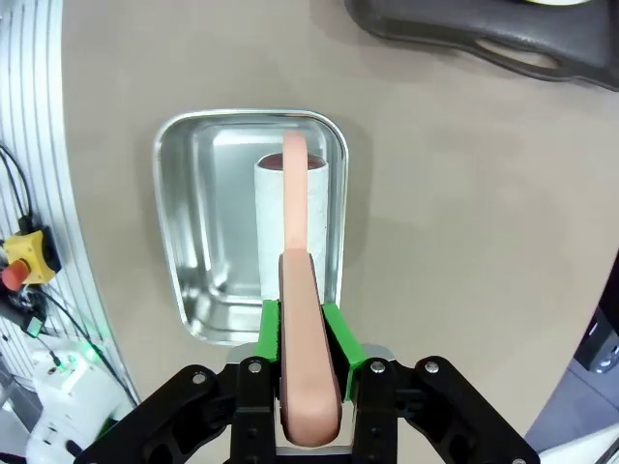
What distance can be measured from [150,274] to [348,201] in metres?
0.200

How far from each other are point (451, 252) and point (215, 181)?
21.8 centimetres

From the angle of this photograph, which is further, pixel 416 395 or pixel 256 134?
pixel 256 134

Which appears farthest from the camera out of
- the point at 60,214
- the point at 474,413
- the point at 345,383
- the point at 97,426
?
the point at 97,426

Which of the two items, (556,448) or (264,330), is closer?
(264,330)

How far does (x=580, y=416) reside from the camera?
154.0 cm

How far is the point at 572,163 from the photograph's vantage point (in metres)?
0.265

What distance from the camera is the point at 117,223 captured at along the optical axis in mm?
292

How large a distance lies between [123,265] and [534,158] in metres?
0.401

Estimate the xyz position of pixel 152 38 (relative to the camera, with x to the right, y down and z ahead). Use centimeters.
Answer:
(-12.6, -15.9, 22.5)

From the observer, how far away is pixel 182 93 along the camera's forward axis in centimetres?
24.6

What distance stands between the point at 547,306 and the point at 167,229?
39.6 centimetres

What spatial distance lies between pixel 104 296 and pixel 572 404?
229.5 centimetres

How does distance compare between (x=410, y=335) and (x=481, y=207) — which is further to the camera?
(x=410, y=335)

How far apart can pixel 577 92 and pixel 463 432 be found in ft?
1.046

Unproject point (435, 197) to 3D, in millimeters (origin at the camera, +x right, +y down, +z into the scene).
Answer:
(105, -34, 282)

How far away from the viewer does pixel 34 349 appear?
543 mm

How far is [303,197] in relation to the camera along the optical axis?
0.169m

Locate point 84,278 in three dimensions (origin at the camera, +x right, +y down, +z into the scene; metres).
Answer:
(-0.375, 0.067, 0.490)

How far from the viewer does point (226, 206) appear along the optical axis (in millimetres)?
286

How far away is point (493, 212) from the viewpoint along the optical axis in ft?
0.941

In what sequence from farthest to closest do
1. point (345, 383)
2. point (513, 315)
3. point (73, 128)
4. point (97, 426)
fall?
point (97, 426) → point (513, 315) → point (73, 128) → point (345, 383)

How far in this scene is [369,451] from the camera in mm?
72
